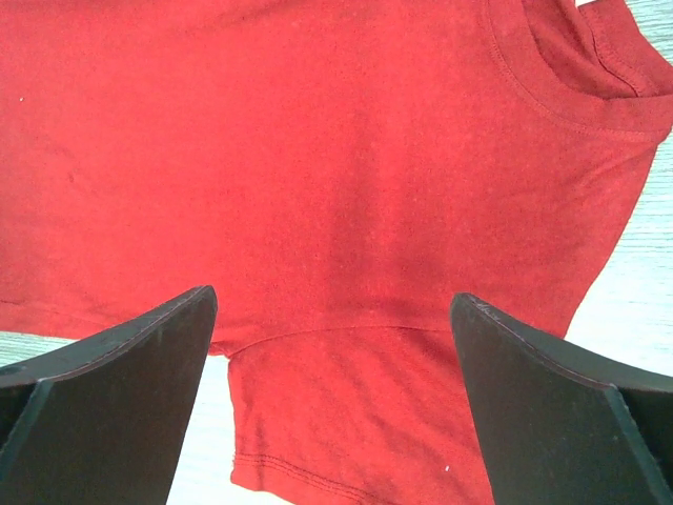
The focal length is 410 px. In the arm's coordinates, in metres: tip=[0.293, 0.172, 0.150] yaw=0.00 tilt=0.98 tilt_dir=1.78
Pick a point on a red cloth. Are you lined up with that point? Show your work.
Red cloth: pixel (344, 163)
Going straight down, the gripper lands at: (392, 292)
Gap right in the image: about -0.033 m
Gap up in the image: about 0.089 m
Image right, in the arm's axes = (cos(yaw), sin(yaw)) = (cos(0.00), sin(0.00)) = (1.000, 0.000)
Image up, in the arm's axes = (-sin(yaw), cos(yaw)) = (0.000, 1.000)
Move = gap right * image right + gap up * image up = -0.033 * (1.000, 0.000) + 0.089 * (0.000, 1.000) = (-0.033, 0.089) m
Goal = tip + move = (0.293, 0.172) + (-0.033, 0.089) = (0.260, 0.261) m
Length of the move = sqrt((-0.033)^2 + 0.089^2) = 0.095 m
Lined up (within 0.02 m)? 0.095 >= 0.02, so no
